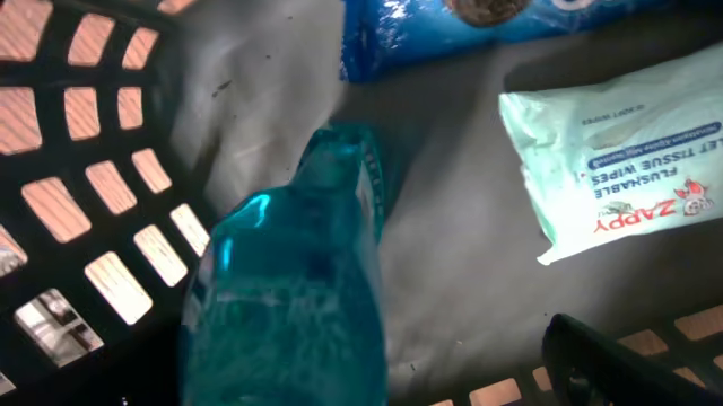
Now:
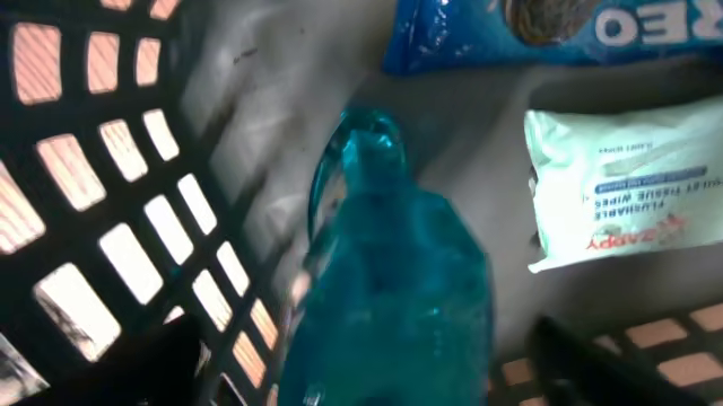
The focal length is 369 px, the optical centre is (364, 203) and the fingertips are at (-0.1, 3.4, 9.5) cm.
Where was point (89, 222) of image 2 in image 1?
[74, 253]
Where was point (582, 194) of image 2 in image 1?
[575, 172]
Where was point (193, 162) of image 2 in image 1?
[187, 194]
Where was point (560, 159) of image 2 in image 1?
[543, 138]
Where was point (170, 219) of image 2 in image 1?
[163, 248]
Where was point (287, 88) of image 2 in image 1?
[264, 113]
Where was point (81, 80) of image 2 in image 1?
[63, 130]
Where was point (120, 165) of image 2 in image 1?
[107, 200]
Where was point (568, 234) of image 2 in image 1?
[572, 217]
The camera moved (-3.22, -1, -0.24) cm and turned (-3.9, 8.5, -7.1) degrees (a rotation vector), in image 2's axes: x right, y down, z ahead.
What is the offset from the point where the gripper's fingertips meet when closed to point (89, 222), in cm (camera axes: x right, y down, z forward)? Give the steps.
Same point in image 1: (74, 253)
Lens distortion: small
With the camera's turn undone = (74, 253) rotated by (3.9, -8.5, 7.1) degrees = (-29, 188)
Parallax in x = -29 - 89 = -118 px
Pixels from centre = -29 - 364 = -393 px
Depth = (focal length · move right - pixels from centre · move ahead) / parallax = (369 · (-3.22) - (-393) · (-0.24)) / (-118) = (-1188.18 - 94.32) / (-118) = -1282.5 / (-118) = 10.9 cm
Right of the camera ≈ -8.3 cm
Down from the camera ≈ 0.6 cm
Offset = (right, down, depth) - fingertips = (-8.3, 0.6, 10.9) - (-0.1, 3.4, 9.5) = (-8.2, -2.8, 1.4) cm
Between the fingers? no
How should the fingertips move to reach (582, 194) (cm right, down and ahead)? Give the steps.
Same point in image 1: (575, 172)
Lens distortion: small
With the camera's turn undone = (575, 172) rotated by (3.9, -8.5, 7.1) degrees = (512, 171)
Parallax in x = 512 - 582 = -70 px
Pixels from centre = 512 - 364 = 148 px
Depth = (focal length · move right - pixels from centre · move ahead) / parallax = (369 · (-3.22) - 148 · (-0.24)) / (-70) = (-1188.18 - (-35.52)) / (-70) = -1152.66 / (-70) = 16.5 cm
Right of the camera = (x - centre x) · depth / focal length = (582 - 364) · 16.5 / 369 = 9.7 cm
Down from the camera = (y - centre y) · depth / focal length = (194 - 203) · 16.5 / 369 = -0.4 cm
Offset = (right, down, depth) - fingertips = (9.7, -0.4, 16.5) - (-0.1, 3.4, 9.5) = (9.8, -3.8, 7.0) cm
Between the fingers? no
